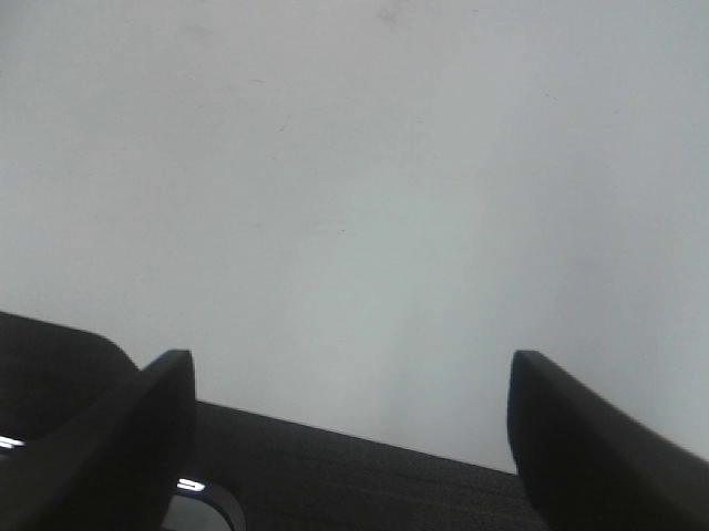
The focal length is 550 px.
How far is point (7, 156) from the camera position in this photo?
0.372 metres

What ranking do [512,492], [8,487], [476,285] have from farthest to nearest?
[476,285], [512,492], [8,487]

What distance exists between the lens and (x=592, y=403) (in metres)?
0.096

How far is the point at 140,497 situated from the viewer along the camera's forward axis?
9.1cm

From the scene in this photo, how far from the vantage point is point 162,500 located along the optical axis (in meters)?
0.102

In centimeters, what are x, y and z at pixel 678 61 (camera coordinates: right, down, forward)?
(25.2, -14.3, 43.7)

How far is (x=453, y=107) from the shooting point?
40.9 cm

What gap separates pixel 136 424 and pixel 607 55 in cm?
44.9

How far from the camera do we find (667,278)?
0.388 m

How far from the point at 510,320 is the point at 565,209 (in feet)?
0.301

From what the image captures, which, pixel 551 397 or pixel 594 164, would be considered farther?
pixel 594 164

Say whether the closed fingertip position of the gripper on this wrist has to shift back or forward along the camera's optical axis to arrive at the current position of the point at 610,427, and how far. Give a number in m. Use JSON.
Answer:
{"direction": "back", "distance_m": 0.033}

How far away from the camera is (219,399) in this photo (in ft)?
1.124

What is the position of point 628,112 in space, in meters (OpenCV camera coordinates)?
(0.206, -0.100, 0.421)

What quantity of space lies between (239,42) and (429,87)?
0.470ft

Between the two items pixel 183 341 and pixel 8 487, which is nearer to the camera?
pixel 8 487

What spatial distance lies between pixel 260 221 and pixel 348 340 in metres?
0.099

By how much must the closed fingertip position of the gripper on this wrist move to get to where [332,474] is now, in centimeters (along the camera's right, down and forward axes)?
(-1.3, 10.4, 20.8)

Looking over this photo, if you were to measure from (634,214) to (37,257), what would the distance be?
406 mm

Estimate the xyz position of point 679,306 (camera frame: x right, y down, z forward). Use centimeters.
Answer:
(22.2, 4.3, 38.3)

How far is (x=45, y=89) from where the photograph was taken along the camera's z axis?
0.387 metres

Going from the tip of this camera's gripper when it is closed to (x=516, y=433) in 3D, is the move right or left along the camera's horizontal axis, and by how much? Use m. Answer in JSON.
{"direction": "right", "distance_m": 0.034}

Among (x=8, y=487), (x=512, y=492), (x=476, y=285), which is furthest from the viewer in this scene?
(x=476, y=285)

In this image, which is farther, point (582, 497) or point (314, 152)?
point (314, 152)

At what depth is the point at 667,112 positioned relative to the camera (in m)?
0.424

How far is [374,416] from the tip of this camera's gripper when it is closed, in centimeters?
23.8

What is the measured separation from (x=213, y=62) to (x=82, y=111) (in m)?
0.096
